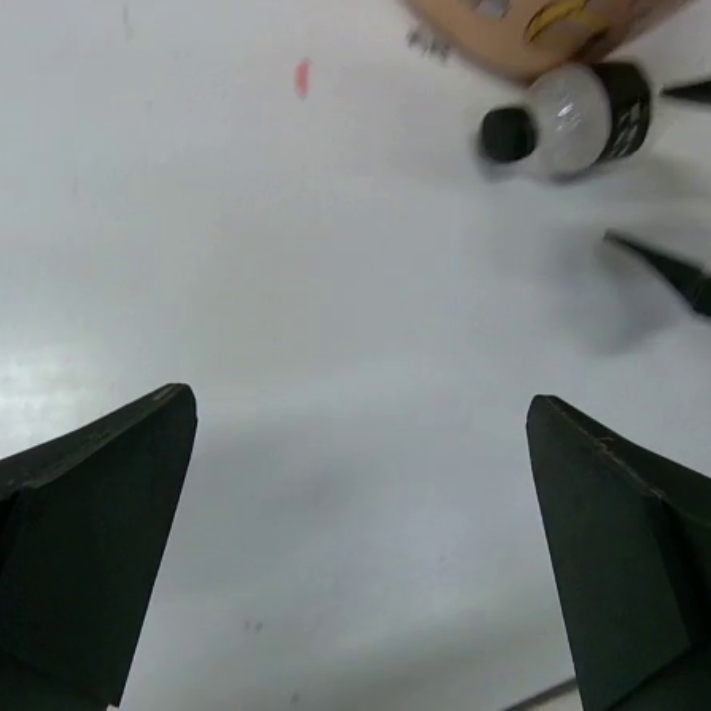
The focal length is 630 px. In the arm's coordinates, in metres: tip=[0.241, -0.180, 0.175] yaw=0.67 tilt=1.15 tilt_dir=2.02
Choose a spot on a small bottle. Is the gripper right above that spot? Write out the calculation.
Small bottle: at (582, 118)
Going straight down, the gripper lands at: (211, 436)
Gap right in the image ≈ 0.184 m
Gap up in the image ≈ 0.185 m
Image right, in the arm's axes = (cos(yaw), sin(yaw)) = (cos(0.67), sin(0.67)) = (0.784, 0.621)
Image up, in the arm's axes = (-sin(yaw), cos(yaw)) = (-0.621, 0.784)
Move = gap right × image right + gap up × image up = 0.184 × (0.784, 0.621) + 0.185 × (-0.621, 0.784) = (0.029, 0.259) m
Goal = tip + move = (0.241, -0.180) + (0.029, 0.259) = (0.270, 0.079) m
Length of the move = √(0.029² + 0.259²) = 0.261 m
Lined up (within 0.02 m)? 0.261 ≥ 0.02, so no
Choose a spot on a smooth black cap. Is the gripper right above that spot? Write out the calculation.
Smooth black cap: at (508, 137)
Going straight down, the gripper lands at: (211, 436)
Gap right in the image ≈ 0.146 m
Gap up in the image ≈ 0.173 m
Image right, in the arm's axes = (cos(yaw), sin(yaw)) = (cos(0.67), sin(0.67)) = (0.784, 0.621)
Image up, in the arm's axes = (-sin(yaw), cos(yaw)) = (-0.621, 0.784)
Move = gap right × image right + gap up × image up = 0.146 × (0.784, 0.621) + 0.173 × (-0.621, 0.784) = (0.007, 0.226) m
Goal = tip + move = (0.241, -0.180) + (0.007, 0.226) = (0.248, 0.046) m
Length of the move = √(0.007² + 0.226²) = 0.226 m
Lined up (within 0.02 m)? 0.226 ≥ 0.02, so no
